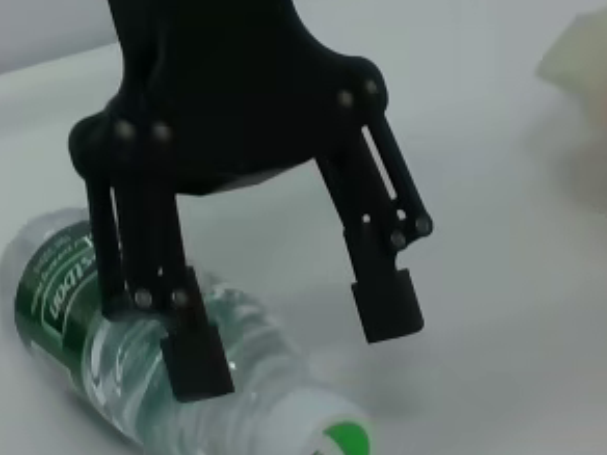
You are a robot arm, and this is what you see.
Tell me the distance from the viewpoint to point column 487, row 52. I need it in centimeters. I'd say 73.5 cm.
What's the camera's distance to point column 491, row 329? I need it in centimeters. That's 45.8 cm.
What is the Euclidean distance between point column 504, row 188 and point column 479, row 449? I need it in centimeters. I'd say 19.5 cm.
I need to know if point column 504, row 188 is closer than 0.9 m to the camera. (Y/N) Y
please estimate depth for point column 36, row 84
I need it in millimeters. Somewhere near 832 mm.
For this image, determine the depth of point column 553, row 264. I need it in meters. Close to 0.494 m.
